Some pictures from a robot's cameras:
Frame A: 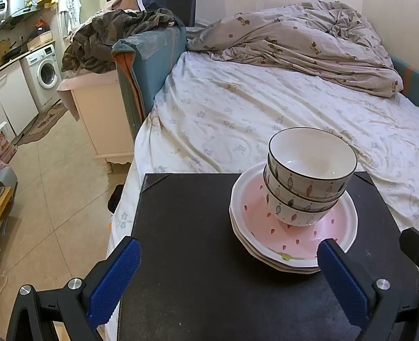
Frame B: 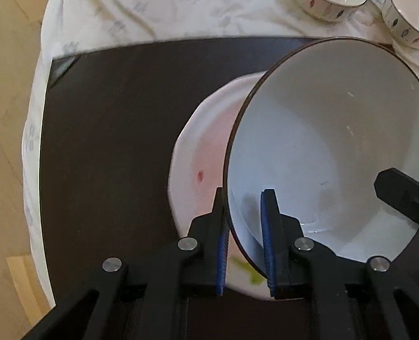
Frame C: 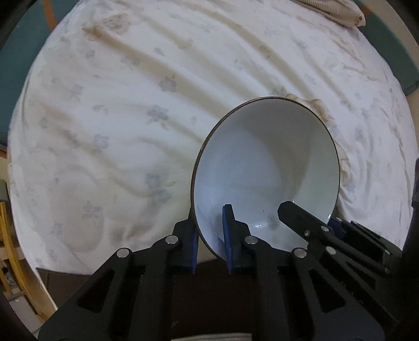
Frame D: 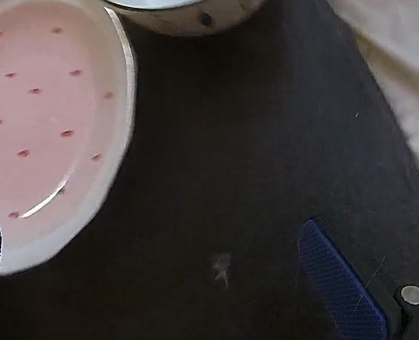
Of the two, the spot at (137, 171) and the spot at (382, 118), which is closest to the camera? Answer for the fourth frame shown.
the spot at (382, 118)
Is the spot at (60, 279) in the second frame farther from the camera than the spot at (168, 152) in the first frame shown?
no
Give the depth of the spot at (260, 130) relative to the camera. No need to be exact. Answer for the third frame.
128 mm
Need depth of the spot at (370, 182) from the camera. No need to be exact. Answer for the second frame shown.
130 mm
